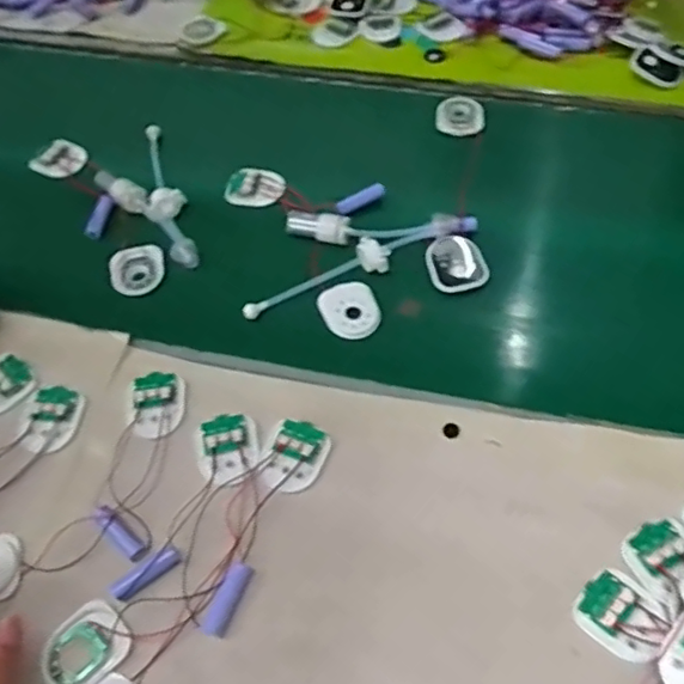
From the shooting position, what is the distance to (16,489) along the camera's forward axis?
1.811 feet

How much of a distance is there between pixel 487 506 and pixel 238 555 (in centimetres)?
18.6

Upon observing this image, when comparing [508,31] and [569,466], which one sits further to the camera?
[508,31]

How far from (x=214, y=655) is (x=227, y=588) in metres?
0.04

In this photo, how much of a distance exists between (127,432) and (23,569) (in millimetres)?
125

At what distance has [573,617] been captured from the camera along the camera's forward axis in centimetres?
46.5

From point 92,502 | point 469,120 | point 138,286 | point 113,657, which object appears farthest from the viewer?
point 469,120

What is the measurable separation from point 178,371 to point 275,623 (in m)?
0.23

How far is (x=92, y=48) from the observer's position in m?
1.01

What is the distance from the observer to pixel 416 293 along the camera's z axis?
2.124 feet

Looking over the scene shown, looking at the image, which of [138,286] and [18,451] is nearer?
[18,451]

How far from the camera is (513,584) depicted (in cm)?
48.3

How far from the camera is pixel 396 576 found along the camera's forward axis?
0.49 m

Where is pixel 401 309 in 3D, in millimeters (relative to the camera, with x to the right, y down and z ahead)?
(56, -31, 653)

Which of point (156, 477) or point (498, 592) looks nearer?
point (498, 592)

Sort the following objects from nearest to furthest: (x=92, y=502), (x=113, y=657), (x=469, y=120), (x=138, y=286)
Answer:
(x=113, y=657)
(x=92, y=502)
(x=138, y=286)
(x=469, y=120)

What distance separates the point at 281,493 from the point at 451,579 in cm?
14.0

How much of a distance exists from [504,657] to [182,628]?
0.726ft

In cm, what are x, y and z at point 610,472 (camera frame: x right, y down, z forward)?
(20.0, 9.8, 51.3)

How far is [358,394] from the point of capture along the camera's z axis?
1.878ft

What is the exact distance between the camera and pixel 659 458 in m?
0.52

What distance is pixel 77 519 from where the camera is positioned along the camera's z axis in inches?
20.66

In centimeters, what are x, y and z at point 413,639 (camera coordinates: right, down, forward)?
(4.9, 20.3, 47.1)
